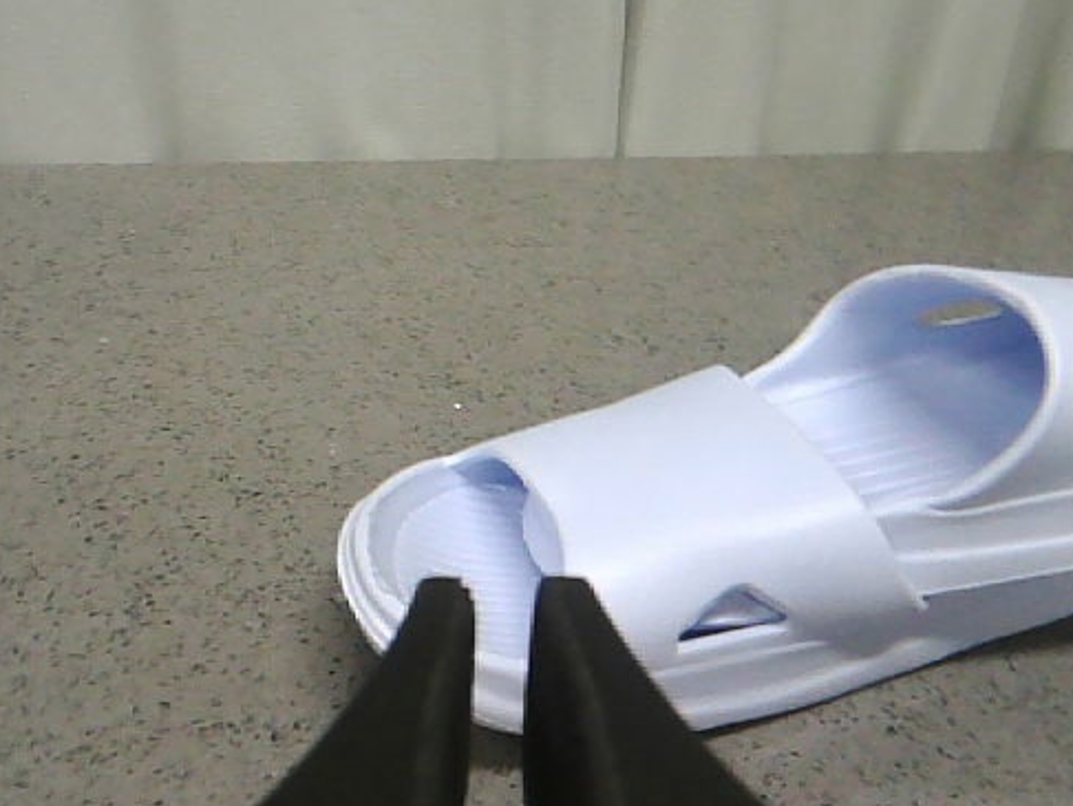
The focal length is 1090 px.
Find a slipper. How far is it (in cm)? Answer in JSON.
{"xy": [767, 508], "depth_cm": 26.5}
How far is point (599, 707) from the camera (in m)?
0.086
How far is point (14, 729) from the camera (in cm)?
25.7
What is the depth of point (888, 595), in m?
0.266
